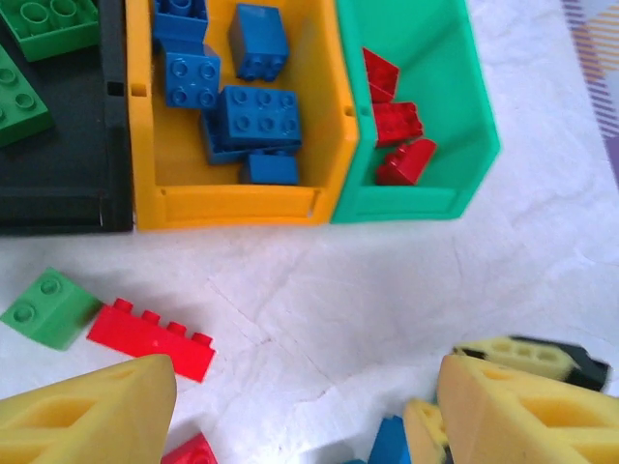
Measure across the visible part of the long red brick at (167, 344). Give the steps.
True span ≈ 6.3 cm
Edges: (97, 316), (210, 362)
Apparent span = √((210 - 97)² + (362 - 316)²) = 122 px
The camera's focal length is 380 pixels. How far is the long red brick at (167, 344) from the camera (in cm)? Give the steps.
Distance from the camera = focal length · true span / apparent span = 380 · 6.3 / 122 = 19.6 cm
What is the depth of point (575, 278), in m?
0.398
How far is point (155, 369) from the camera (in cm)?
8.2
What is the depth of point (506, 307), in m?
0.350
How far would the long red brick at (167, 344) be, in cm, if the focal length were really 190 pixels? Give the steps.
Distance from the camera = focal length · true span / apparent span = 190 · 6.3 / 122 = 9.8 cm
